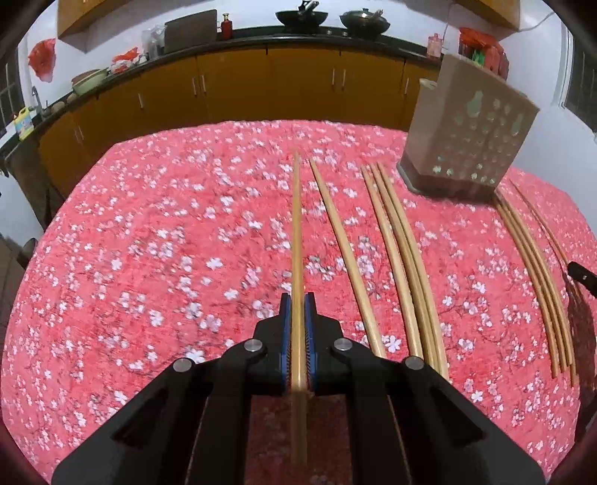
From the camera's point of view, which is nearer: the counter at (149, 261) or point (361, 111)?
the counter at (149, 261)
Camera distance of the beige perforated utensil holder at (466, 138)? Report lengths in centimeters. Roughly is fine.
approx. 15 cm
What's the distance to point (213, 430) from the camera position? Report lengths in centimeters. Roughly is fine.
approx. 4 cm
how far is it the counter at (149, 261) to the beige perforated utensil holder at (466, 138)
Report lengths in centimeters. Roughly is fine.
approx. 28 cm
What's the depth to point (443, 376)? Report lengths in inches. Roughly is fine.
approx. 4 in
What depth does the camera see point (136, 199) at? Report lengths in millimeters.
approx. 194 mm
